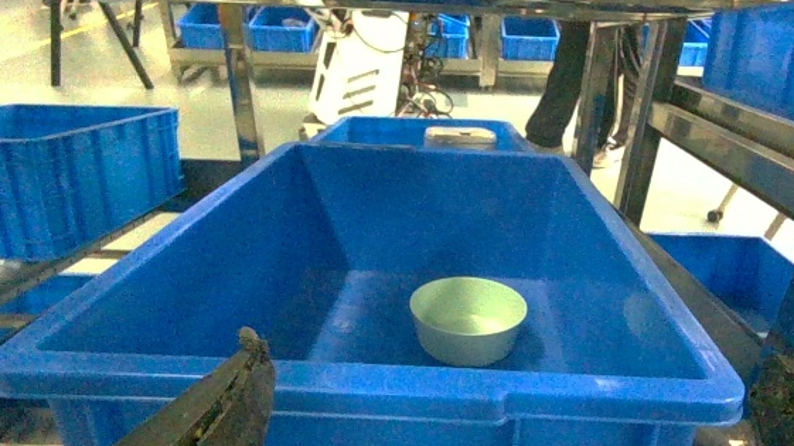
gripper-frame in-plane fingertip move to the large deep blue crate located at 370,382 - Left 5.3 centimeters and down 11.2 centimeters.
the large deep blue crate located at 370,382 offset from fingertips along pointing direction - 10.8 centimeters.
